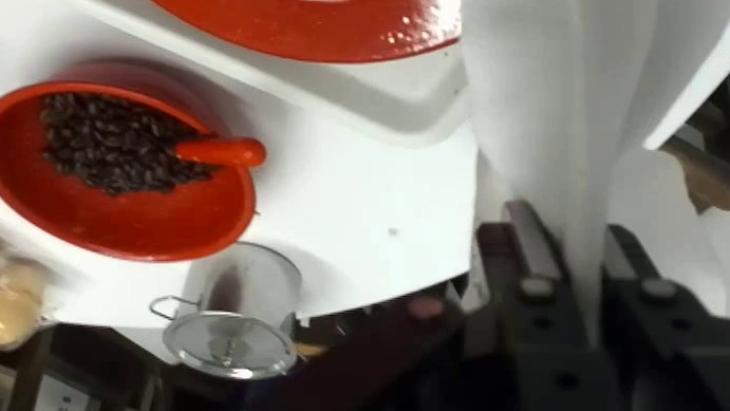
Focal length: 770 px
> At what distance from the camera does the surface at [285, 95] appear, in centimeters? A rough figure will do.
Close to 43 cm.
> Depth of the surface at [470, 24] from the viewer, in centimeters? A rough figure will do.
About 17 cm.
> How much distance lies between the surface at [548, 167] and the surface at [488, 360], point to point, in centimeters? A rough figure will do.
~5 cm
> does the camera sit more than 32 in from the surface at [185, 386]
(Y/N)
Y
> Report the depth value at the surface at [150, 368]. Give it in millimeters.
Its depth is about 1625 mm.
